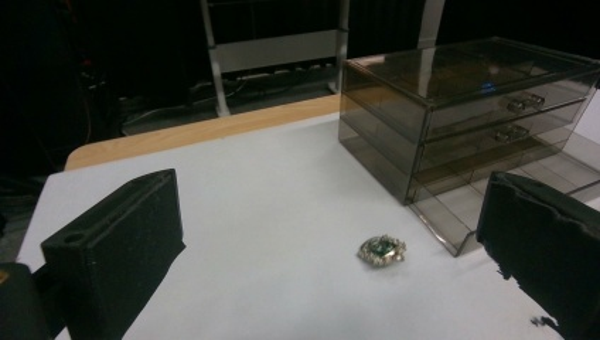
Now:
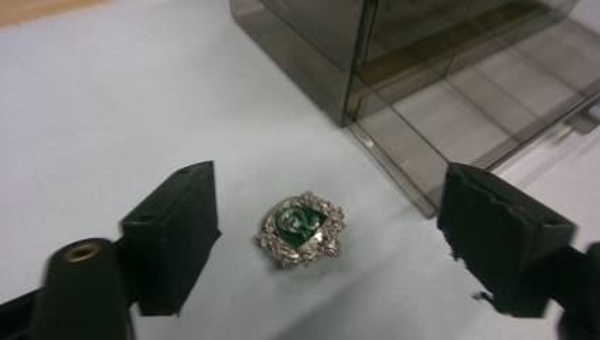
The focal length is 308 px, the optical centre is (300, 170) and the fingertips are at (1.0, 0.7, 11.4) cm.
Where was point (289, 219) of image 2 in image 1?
[376, 245]
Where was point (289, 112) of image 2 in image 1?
[373, 195]
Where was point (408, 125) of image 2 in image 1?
[445, 207]
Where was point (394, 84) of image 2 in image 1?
[437, 183]
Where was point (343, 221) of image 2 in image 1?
[405, 248]
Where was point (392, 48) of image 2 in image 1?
[436, 164]
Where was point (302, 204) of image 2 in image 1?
[383, 239]
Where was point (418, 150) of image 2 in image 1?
[450, 222]
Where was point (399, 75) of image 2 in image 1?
[440, 179]
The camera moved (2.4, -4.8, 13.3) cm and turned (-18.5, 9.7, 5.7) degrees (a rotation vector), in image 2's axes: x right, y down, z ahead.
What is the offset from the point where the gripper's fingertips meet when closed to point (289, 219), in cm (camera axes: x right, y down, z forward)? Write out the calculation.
In image 1: (376, 245)
Lens distortion: small
Without the rotation = (376, 245) rotated by (18.5, -9.7, -5.7) degrees = (323, 138)
Shift in y = 138 - 219 = -81 px
Pixels from centre = 138 - 170 = -32 px
Depth = (focal length * move down - pixels from centre * move ahead) / shift = (308 * (-4.8) - (-32) * 13.3) / (-81) = (-1478.4 - (-425.6)) / (-81) = -1052.8 / (-81) = 13.0 cm
Right of the camera = (x - centre x) * depth / focal length = (289 - 300) * 13.0 / 308 = -0.5 cm
Down from the camera = (y - centre y) * depth / focal length = (219 - 170) * 13.0 / 308 = 2.1 cm
Offset = (right, down, depth) - fingertips = (-0.5, 2.1, 13.0) - (1.0, 0.7, 11.4) = (-1.5, 1.4, 1.6) cm
Between the fingers? maybe
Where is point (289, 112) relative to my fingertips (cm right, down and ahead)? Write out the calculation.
In image 1: (373, 195)
Lens distortion: small
Without the rotation = (373, 195) rotated by (18.5, -9.7, -5.7) degrees = (318, 90)
Shift in x = 318 - 289 = 29 px
Pixels from centre = 318 - 300 = 18 px
Depth = (focal length * move right - pixels from centre * move ahead) / shift = (308 * 2.4 - 18 * 13.3) / 29 = (739.2 - 239.4) / 29 = 499.8 / 29 = 17.2 cm
Right of the camera = (x - centre x) * depth / focal length = (289 - 300) * 17.2 / 308 = -0.6 cm
Down from the camera = (y - centre y) * depth / focal length = (112 - 170) * 17.2 / 308 = -3.2 cm
Offset = (right, down, depth) - fingertips = (-0.6, -3.2, 17.2) - (1.0, 0.7, 11.4) = (-1.6, -3.9, 5.8) cm
Between the fingers? no
